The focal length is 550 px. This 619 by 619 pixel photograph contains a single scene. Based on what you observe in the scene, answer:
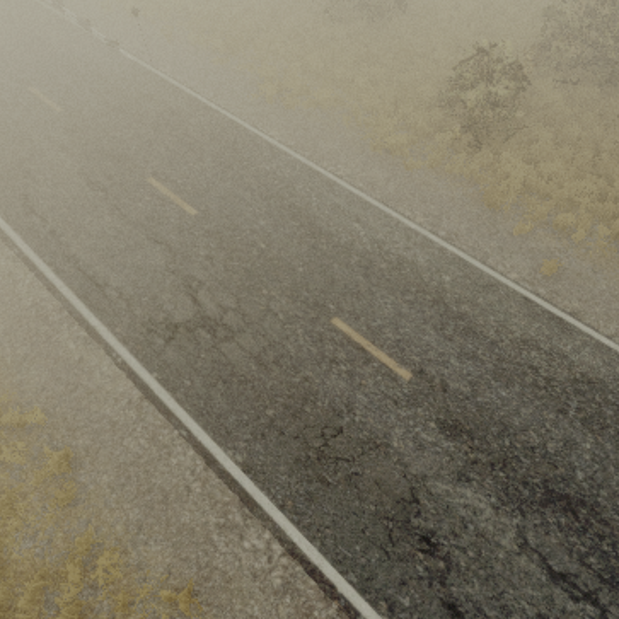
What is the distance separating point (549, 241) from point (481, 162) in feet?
11.3

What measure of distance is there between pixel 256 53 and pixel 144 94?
4.57 m

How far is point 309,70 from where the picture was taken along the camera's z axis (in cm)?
2008

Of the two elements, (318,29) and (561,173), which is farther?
(318,29)

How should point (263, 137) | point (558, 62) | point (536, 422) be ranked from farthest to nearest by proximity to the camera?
point (558, 62) → point (263, 137) → point (536, 422)

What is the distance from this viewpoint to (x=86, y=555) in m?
9.43

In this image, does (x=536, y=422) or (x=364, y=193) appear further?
(x=364, y=193)

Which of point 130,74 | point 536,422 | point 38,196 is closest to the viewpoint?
point 536,422

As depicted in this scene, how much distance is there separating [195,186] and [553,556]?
40.8ft

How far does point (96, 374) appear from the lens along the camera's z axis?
39.2 feet

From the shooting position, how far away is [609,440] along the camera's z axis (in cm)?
937

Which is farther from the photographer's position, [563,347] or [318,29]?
[318,29]

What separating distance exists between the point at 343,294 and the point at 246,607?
6.60 metres

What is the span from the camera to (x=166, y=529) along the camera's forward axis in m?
9.56

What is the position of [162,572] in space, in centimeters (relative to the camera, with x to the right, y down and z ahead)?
(-239, 436, 908)

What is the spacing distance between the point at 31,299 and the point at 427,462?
995 cm

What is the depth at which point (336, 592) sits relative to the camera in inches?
331

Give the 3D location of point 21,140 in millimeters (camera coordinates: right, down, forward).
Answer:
(-8558, -5020, 17762)

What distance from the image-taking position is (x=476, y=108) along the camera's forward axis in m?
15.5

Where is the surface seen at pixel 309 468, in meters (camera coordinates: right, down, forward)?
(0.03, 2.88, 9.76)

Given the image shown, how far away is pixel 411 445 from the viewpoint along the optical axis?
975 cm

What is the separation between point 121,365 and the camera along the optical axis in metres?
11.9

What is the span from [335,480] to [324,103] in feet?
41.9
